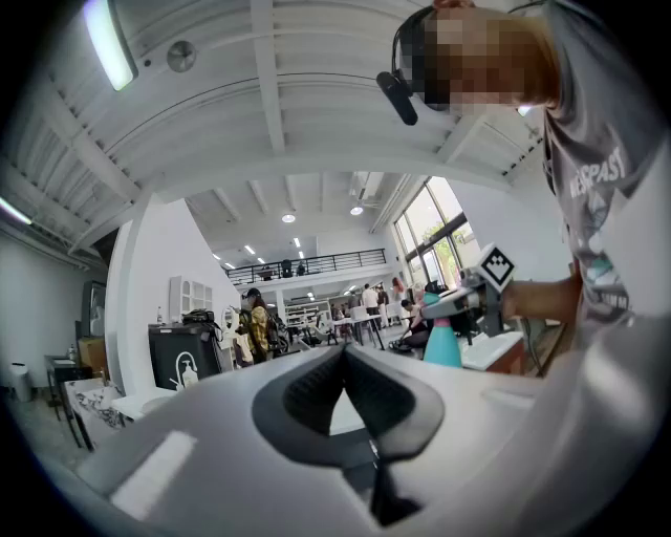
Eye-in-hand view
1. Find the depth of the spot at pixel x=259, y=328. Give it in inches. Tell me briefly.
The distance between the lens and the spot at pixel x=259, y=328 is 75.7 inches.
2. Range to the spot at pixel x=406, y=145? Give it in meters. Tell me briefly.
The spot at pixel x=406, y=145 sits 1.489 meters from the camera.
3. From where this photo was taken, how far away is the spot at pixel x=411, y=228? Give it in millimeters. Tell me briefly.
Along the camera's viewing axis, the spot at pixel x=411, y=228 is 6092 millimeters out.
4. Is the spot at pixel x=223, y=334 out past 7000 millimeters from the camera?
No.
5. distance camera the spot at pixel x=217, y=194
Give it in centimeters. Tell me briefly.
The estimated depth of the spot at pixel x=217, y=194 from the camera is 518.4 centimeters.
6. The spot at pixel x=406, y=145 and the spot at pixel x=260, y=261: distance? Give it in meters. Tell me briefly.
The spot at pixel x=406, y=145 and the spot at pixel x=260, y=261 are 7.541 meters apart.
